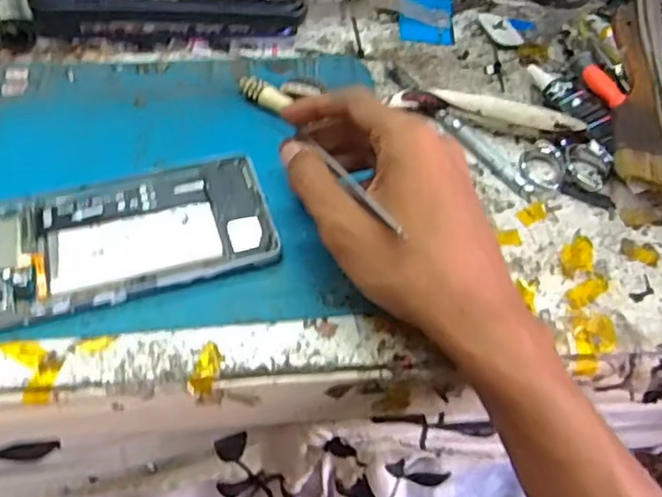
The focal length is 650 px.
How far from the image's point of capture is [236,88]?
39.8cm

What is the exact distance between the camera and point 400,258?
0.269m

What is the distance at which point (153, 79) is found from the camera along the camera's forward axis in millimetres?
402

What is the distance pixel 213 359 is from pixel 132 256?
64 millimetres

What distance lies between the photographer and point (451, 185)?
27.4 centimetres

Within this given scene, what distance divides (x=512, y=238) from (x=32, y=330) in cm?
23.5

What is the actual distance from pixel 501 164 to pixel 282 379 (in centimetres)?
17.3

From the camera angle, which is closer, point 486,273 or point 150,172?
point 486,273

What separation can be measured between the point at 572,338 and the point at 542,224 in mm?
69

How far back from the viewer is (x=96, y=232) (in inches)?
12.50

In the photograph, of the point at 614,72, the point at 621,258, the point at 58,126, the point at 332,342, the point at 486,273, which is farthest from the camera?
the point at 614,72

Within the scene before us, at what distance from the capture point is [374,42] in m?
0.443

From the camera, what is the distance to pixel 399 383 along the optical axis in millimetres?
297

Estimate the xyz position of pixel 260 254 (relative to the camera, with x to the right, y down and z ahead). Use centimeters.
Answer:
(-3.4, 0.1, 31.7)

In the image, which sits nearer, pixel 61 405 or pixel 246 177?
pixel 61 405

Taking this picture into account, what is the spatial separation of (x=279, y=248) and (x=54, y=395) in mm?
115

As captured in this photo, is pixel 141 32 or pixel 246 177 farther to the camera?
pixel 141 32

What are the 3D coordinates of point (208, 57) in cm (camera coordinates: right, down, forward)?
(-8.1, -12.8, 42.1)

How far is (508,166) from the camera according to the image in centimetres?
36.4

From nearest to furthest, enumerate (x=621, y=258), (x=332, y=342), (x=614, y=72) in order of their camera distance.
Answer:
(x=332, y=342) < (x=621, y=258) < (x=614, y=72)

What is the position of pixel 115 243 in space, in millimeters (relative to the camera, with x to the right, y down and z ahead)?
(-103, -4, 314)

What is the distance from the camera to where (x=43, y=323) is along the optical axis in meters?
0.292

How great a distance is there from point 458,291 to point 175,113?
212 millimetres
